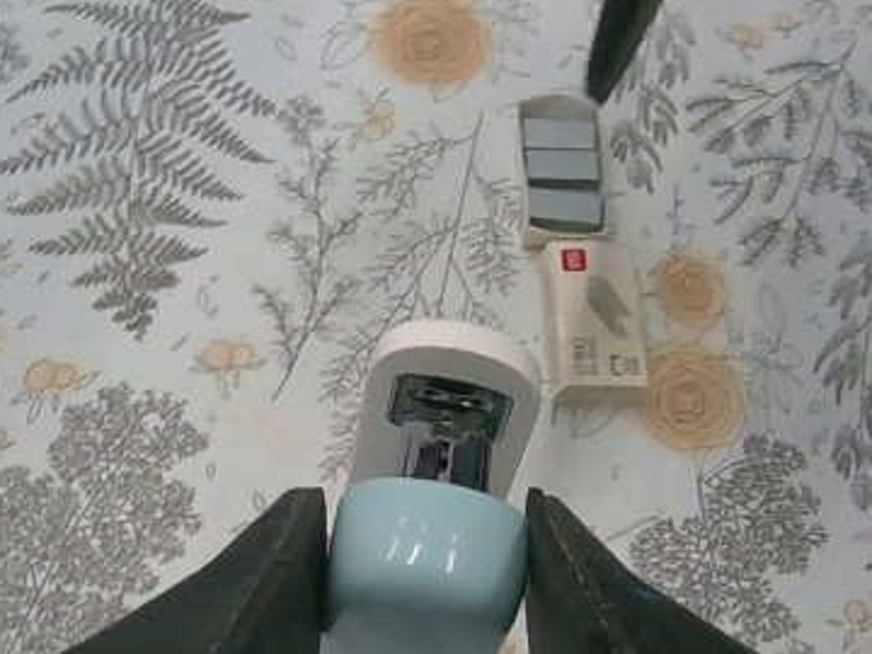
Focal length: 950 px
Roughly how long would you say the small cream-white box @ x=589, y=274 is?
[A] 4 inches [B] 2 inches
[B]
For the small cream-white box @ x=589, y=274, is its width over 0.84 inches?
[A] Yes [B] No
[A]
